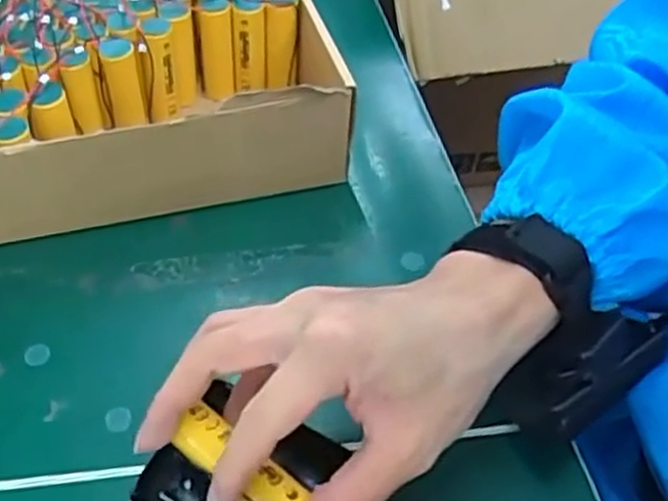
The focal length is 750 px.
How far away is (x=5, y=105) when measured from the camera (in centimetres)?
39.9

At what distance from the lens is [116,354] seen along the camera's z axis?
15.20 inches

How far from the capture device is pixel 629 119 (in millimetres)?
365

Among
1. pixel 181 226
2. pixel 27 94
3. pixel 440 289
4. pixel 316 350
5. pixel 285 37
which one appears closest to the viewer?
pixel 316 350

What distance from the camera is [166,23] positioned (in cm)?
46.1

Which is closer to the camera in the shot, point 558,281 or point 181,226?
point 558,281

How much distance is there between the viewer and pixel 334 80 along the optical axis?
0.515m

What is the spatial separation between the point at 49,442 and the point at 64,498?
0.096 ft

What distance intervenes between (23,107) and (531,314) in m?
0.283

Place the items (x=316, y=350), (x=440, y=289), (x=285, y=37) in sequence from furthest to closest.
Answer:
(x=285, y=37) > (x=440, y=289) > (x=316, y=350)

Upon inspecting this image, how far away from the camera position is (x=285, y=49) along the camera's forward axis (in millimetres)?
497

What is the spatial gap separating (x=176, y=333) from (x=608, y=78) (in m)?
0.248

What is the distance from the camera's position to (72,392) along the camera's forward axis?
0.368 meters

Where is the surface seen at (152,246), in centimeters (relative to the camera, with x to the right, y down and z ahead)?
(-10.7, -0.2, 43.4)

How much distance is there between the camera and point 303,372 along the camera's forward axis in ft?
0.907

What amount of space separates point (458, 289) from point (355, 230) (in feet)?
0.468

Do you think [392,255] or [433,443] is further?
[392,255]

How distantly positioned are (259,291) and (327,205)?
7.6cm

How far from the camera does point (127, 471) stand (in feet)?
1.134

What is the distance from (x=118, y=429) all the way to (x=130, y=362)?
0.038 m

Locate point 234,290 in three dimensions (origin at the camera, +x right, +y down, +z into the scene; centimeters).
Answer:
(-5.7, 2.2, 42.1)

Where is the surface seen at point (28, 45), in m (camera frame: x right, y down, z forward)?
(-0.188, -0.126, 0.435)
